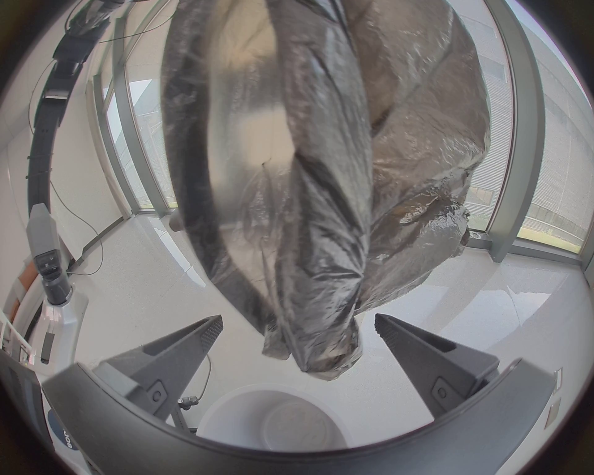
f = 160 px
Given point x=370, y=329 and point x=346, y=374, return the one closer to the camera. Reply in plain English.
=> Comparing point x=370, y=329 and point x=346, y=374, the smaller distance from the camera belongs to point x=346, y=374.
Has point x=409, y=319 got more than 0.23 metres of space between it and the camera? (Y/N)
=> Y
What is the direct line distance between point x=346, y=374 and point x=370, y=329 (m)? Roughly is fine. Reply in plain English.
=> The segment joining point x=346, y=374 and point x=370, y=329 has a length of 0.16 metres.
